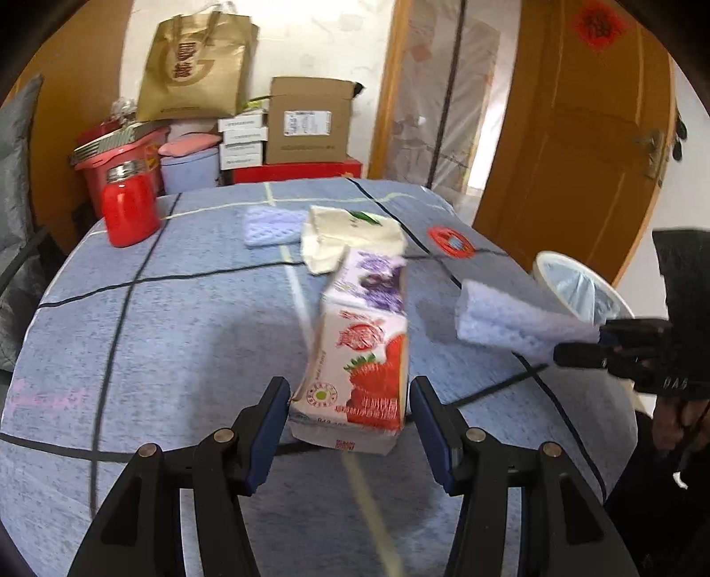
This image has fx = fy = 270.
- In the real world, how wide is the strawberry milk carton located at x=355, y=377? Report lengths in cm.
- Around 4.8 cm, I'd say.
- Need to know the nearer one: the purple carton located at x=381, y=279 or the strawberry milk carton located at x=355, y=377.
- The strawberry milk carton is closer to the camera.
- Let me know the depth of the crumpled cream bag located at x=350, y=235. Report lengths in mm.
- It's 247 mm away.
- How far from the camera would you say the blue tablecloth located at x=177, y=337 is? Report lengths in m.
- Looks like 0.167 m.
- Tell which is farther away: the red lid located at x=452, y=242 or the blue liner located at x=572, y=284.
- I'd go with the blue liner.
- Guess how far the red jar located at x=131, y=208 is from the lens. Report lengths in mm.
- The camera is 232 mm from the red jar located at x=131, y=208.
